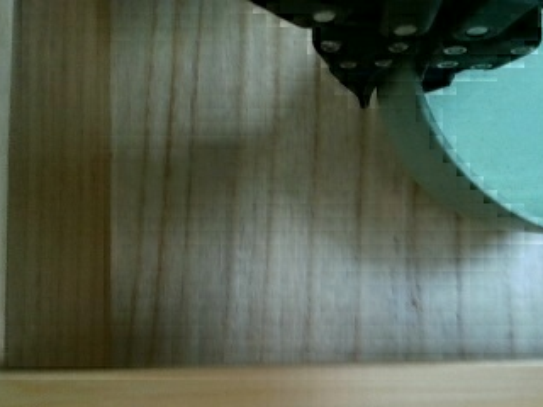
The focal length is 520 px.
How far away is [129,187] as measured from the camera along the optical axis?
0.23 meters

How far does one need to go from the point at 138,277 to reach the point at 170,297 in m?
0.02

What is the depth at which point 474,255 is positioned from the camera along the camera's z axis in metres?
0.22

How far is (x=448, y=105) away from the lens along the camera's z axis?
192mm

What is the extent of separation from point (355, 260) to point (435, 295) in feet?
0.12

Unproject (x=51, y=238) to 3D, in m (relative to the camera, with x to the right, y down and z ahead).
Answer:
(-0.072, 0.011, 0.175)

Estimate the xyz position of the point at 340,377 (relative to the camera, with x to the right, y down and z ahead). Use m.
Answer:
(0.016, 0.042, 0.126)

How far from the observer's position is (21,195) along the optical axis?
0.512ft

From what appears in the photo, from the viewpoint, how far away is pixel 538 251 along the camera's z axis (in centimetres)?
22.3

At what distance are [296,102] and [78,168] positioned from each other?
0.319 feet

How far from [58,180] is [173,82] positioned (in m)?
0.08

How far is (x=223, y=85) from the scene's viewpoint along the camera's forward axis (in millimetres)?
237

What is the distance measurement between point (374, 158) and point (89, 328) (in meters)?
0.14

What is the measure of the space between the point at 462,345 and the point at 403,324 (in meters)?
0.03

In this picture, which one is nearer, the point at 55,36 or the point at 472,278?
the point at 55,36

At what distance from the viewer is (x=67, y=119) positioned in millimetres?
192

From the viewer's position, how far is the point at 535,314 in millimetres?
219

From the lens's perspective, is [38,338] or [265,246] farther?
[265,246]

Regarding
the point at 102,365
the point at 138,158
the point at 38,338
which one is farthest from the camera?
the point at 138,158

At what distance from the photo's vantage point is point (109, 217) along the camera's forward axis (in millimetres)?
229

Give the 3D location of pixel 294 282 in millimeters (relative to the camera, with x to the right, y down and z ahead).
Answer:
(10, 34, 225)

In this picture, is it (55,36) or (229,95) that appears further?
(229,95)

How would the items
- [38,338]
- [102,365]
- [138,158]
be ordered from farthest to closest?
[138,158]
[102,365]
[38,338]
